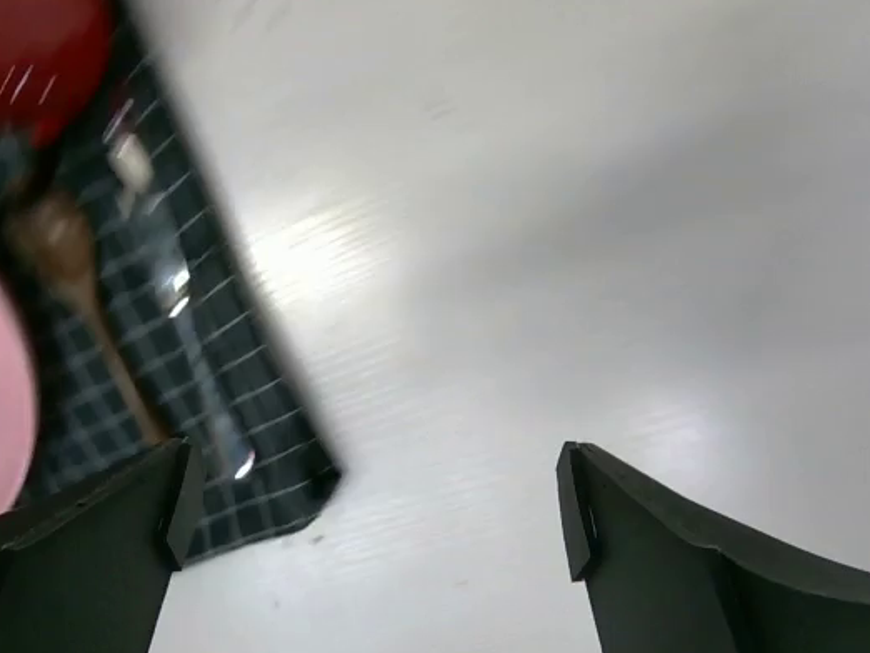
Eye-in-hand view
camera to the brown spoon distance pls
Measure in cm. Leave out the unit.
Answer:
29.4
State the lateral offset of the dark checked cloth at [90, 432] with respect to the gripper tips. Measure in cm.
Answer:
left by 14.8
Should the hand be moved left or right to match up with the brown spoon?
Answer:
left
